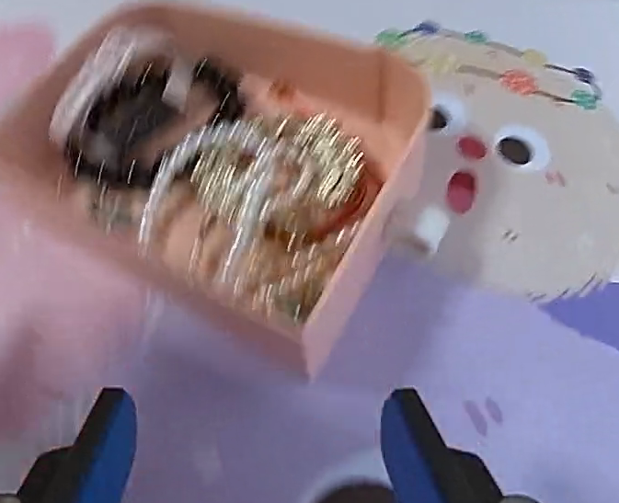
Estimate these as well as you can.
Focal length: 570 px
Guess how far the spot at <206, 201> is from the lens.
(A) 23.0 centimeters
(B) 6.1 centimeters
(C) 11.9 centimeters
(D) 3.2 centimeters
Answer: (A)
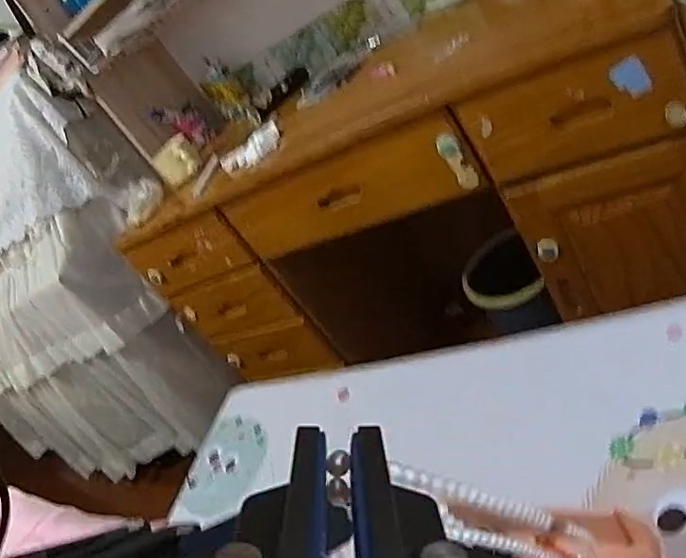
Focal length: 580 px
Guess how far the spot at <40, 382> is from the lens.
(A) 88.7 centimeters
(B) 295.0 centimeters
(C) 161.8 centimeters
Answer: (C)
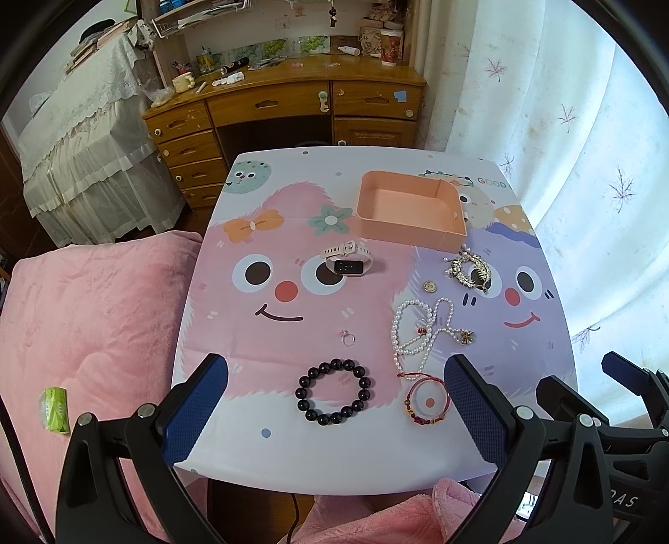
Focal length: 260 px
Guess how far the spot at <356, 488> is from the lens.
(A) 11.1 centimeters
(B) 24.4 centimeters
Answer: (B)
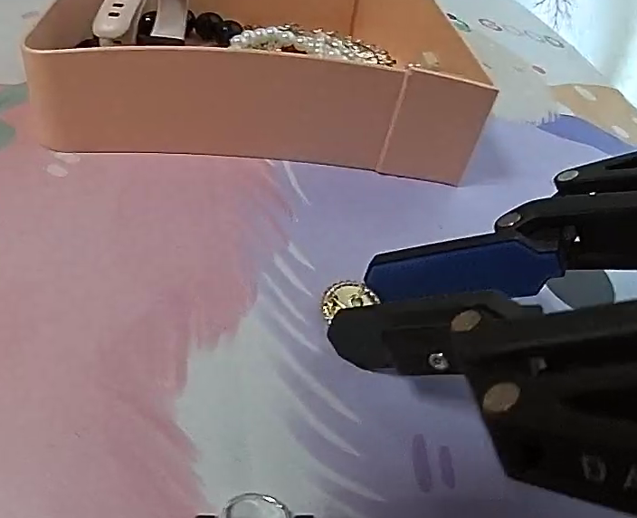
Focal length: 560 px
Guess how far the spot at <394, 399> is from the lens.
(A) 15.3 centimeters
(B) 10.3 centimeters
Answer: (A)
